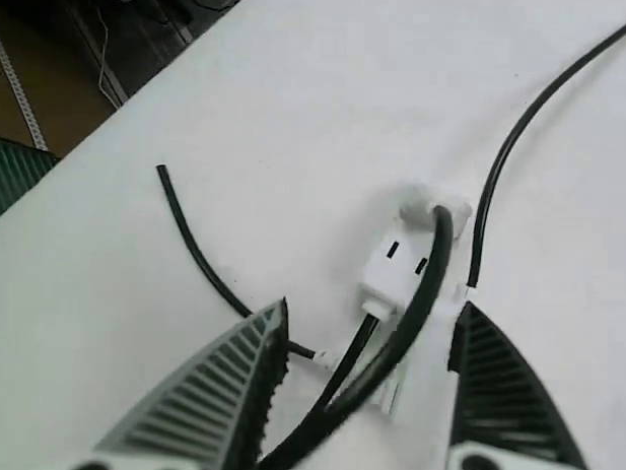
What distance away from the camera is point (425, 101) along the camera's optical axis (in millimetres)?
190

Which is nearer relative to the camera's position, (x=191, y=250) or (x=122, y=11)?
(x=191, y=250)

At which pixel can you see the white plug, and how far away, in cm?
[391, 264], 18.0 cm

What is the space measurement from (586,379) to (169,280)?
177 millimetres

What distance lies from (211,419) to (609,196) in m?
0.159

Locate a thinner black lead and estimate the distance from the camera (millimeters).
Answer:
(200, 253), 212 millimeters

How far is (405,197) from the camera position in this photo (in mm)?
184

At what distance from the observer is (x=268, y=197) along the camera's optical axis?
0.208 meters

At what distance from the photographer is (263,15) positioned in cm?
20.9

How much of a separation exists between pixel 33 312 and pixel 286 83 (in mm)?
173

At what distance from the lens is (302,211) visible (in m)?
0.203

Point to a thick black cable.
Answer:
(428, 270)

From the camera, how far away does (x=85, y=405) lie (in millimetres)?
227

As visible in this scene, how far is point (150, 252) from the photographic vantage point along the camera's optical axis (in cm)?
22.2

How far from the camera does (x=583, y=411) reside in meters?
0.170

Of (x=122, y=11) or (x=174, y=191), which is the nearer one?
(x=174, y=191)

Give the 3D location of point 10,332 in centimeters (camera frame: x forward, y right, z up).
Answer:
(24.0, -15.8, -5.1)

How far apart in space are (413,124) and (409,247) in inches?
2.04

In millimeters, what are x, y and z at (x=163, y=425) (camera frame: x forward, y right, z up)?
(87, -28, -36)

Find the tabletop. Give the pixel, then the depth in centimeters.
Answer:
(296,91), 20.5 centimeters

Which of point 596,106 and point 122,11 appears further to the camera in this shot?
point 122,11
